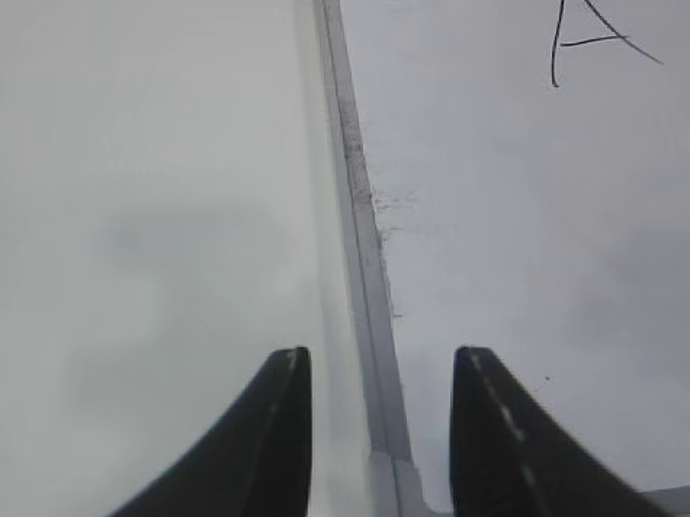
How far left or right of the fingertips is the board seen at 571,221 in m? 0.104 meters right or so.
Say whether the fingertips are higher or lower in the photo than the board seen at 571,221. In the photo, the fingertips appear lower than the board seen at 571,221.
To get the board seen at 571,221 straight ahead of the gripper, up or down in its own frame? The gripper should go down.
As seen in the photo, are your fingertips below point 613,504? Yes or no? No.
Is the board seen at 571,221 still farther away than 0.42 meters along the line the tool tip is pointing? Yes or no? No
